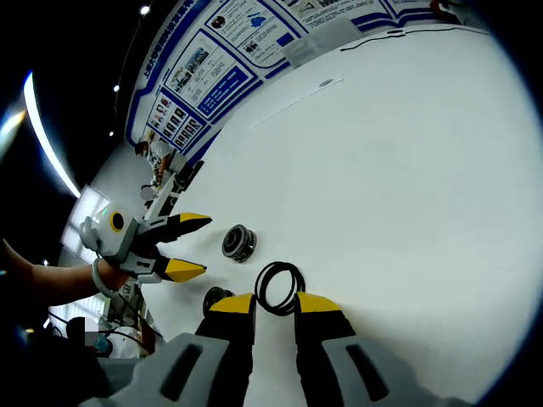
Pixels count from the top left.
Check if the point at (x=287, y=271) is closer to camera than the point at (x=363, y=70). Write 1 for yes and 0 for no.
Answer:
1
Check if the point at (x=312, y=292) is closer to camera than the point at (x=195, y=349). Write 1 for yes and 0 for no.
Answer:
0
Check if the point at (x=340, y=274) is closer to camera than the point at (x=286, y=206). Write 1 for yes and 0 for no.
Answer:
1
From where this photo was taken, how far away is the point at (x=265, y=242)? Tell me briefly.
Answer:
It's roughly 0.190 meters from the lens.
